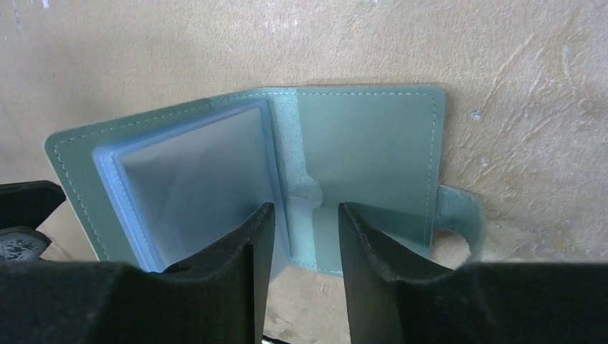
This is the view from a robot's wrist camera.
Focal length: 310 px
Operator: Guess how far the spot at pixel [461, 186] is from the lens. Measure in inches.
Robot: 5.0
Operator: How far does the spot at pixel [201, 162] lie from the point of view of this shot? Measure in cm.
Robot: 11.6
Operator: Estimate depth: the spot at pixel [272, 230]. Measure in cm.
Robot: 13.5
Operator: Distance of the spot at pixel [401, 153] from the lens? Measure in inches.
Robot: 5.0
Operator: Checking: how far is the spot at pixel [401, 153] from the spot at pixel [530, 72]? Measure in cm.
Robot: 5.0
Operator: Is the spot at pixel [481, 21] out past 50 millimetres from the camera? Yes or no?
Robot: Yes.
